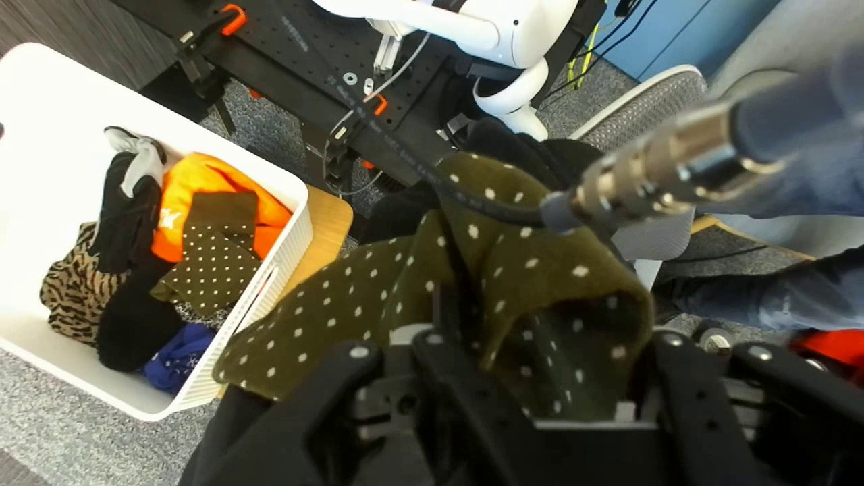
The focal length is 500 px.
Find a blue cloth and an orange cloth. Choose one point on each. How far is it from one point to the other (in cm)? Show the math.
Blue cloth: at (169, 368), depth ≈ 58.7 cm
Orange cloth: at (202, 174), depth ≈ 64.8 cm
Difference in the image plane ≈ 23.9 cm
Depth difference = 64.8 - 58.7 = 6.1 cm
Total distance = √(difference in the image plane² + depth difference²) = √(23.9² + 6.1²) = 24.7 cm
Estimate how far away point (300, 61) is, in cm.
68.5
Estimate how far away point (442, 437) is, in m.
0.084
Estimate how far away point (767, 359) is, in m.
0.117
